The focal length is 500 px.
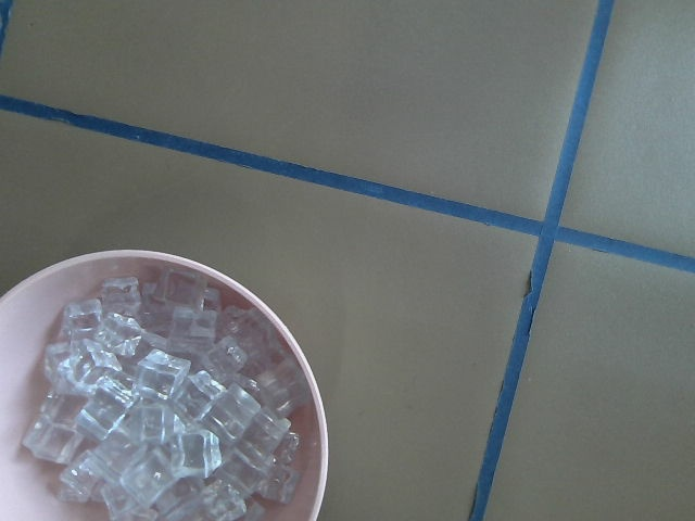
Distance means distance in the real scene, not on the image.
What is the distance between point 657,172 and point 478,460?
0.232 meters

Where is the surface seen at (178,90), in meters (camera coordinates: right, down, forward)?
(-0.119, -0.117, 0.350)

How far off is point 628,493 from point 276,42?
39.4cm

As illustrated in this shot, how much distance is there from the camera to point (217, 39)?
13.73 inches

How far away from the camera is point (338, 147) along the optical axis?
0.347 meters

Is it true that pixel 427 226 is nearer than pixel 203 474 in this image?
No

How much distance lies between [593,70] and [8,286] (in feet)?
1.424

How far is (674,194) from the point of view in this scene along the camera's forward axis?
340mm

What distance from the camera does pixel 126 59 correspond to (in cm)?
35.1

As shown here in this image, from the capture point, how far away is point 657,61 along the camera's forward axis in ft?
1.115

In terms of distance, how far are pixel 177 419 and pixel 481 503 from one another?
8.38 inches

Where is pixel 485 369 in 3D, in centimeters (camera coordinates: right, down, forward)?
(9.4, 7.6, 34.5)

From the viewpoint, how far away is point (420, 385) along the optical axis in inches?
13.65

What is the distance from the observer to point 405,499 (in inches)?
13.69

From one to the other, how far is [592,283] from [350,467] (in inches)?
8.23

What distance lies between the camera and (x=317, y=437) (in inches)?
10.39

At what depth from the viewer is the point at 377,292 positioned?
0.347 metres

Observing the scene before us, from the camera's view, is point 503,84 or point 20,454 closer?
point 20,454

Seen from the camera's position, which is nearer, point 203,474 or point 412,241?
point 203,474

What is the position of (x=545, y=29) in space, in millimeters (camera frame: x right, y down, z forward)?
(134, -156, 342)

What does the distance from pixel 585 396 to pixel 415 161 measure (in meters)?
0.200
